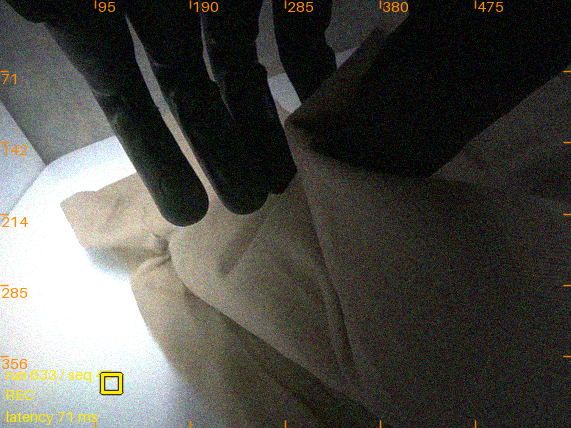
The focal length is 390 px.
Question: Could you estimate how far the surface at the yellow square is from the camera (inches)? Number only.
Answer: 9.3

